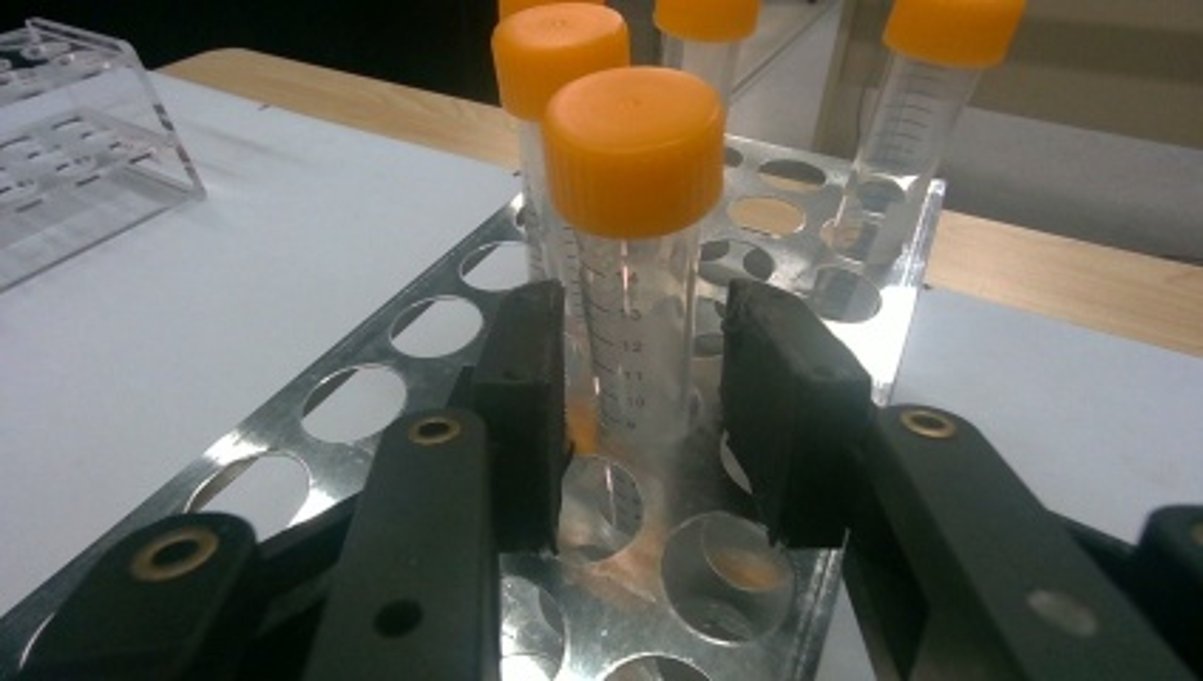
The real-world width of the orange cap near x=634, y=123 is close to 0.8 inches.
